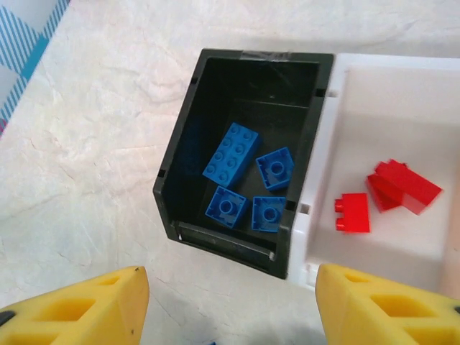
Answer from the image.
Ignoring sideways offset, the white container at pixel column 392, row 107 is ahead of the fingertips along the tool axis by 7.0 inches.
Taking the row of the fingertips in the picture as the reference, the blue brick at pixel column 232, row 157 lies above it.
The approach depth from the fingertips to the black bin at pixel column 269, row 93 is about 9.0 inches.
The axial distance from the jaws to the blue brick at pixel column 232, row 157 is 7.7 inches.
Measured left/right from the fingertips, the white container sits 5.6 inches right.
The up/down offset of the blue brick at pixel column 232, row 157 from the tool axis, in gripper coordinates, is 1.6 inches down.
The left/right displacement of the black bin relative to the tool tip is 1.6 inches right.
